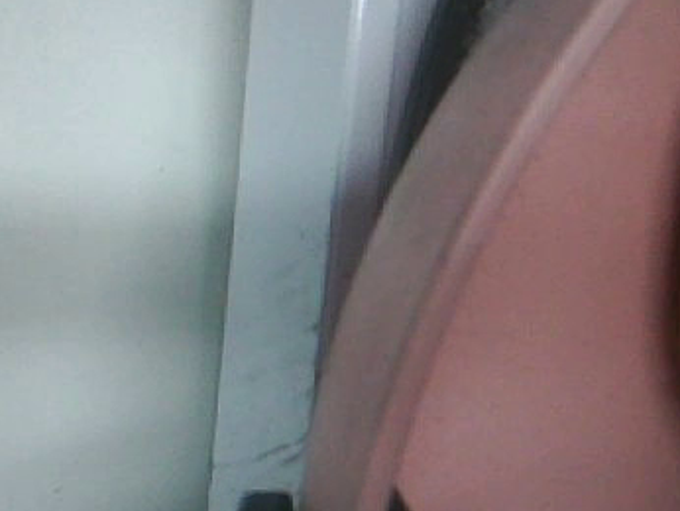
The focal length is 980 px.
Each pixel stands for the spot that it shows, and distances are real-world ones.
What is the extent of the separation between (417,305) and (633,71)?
5.2cm

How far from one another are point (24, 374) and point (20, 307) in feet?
0.04

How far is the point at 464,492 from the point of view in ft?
0.41

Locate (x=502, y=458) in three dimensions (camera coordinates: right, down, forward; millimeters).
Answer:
(21, 26, 126)

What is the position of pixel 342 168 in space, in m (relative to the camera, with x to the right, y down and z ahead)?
(0.000, -0.012, 0.138)

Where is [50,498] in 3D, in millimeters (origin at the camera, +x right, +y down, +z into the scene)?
(-52, 44, 174)

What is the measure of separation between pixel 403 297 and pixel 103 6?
0.331 ft

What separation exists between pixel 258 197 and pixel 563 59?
0.252ft

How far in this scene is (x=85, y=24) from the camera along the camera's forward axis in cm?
16.4

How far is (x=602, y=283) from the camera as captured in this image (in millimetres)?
128

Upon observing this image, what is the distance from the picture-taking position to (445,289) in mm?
84

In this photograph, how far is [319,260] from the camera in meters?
0.14

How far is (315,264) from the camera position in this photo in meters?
0.14

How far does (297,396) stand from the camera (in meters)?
0.14

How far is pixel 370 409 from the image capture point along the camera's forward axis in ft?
0.29

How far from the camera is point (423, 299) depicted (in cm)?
8.5

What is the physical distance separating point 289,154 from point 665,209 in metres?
0.05
